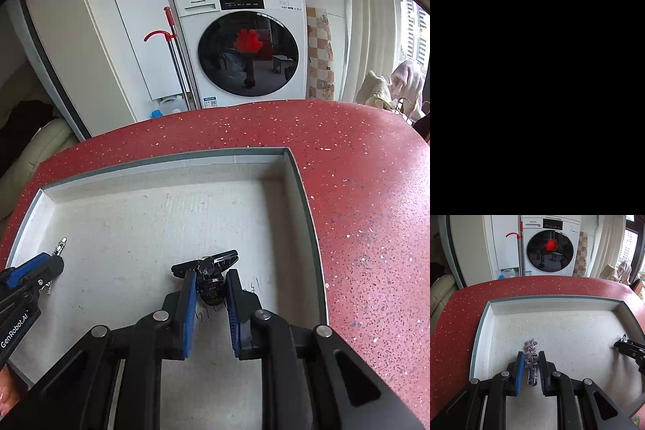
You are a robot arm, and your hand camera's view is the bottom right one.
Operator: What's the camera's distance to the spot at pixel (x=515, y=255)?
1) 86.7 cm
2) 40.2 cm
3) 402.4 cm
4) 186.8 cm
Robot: 1) 86.7 cm
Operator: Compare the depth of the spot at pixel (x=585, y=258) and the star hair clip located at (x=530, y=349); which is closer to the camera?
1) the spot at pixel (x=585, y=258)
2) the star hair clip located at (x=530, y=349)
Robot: 2) the star hair clip located at (x=530, y=349)
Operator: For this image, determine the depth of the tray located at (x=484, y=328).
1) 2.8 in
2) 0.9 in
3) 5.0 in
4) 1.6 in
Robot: 3) 5.0 in
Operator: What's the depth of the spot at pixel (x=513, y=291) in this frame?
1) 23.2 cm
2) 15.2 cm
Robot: 1) 23.2 cm
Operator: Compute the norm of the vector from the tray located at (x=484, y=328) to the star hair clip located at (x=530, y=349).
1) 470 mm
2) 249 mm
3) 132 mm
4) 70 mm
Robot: 4) 70 mm
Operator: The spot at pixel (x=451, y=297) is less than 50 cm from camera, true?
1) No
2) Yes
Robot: 2) Yes
